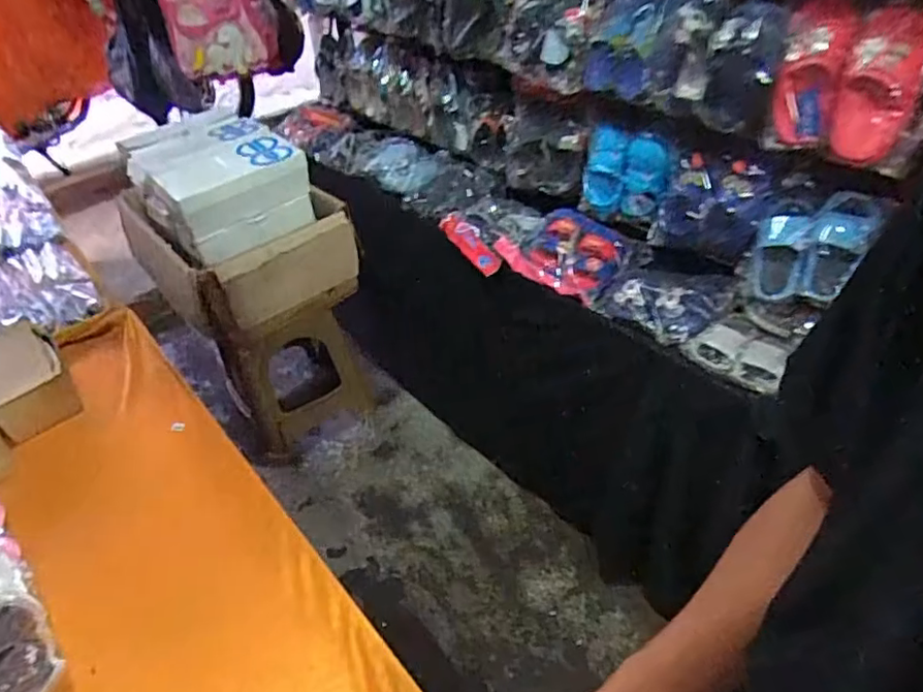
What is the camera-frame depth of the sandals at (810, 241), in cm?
98.8
